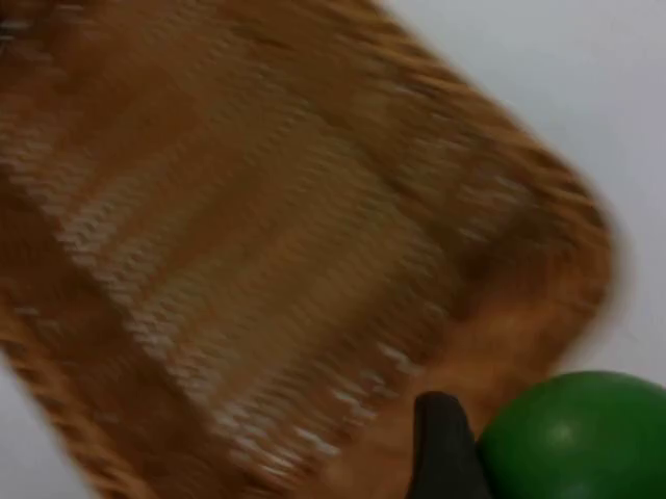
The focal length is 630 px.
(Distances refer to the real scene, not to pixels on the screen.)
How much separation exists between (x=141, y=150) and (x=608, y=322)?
1.090 feet

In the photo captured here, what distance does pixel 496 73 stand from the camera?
0.462 m

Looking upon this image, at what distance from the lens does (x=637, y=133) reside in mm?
453

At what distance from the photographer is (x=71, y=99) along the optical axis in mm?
443

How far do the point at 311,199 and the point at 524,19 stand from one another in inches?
8.44

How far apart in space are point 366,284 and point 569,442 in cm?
31.8

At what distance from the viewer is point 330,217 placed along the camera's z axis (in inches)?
16.58

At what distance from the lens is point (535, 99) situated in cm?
45.7

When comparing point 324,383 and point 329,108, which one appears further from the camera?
point 329,108

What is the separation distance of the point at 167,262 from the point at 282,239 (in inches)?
3.01

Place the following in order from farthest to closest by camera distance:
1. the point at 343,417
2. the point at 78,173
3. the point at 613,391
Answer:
the point at 78,173 > the point at 343,417 > the point at 613,391

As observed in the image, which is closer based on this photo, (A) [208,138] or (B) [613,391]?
(B) [613,391]

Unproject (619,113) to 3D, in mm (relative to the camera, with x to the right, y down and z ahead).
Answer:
(205, -110, 456)

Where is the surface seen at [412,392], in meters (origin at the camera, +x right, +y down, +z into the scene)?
(0.049, 0.076, 0.386)

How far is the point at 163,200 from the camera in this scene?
0.425 m

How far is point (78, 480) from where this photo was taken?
0.386m

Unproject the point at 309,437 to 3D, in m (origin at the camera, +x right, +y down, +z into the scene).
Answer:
(-0.013, 0.103, 0.384)

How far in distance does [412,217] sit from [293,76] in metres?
0.128

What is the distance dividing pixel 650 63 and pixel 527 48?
9.1 cm

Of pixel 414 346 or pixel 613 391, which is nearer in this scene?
pixel 613 391

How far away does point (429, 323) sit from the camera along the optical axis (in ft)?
1.331

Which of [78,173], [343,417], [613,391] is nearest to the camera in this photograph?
[613,391]

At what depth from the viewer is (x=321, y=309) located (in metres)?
0.406
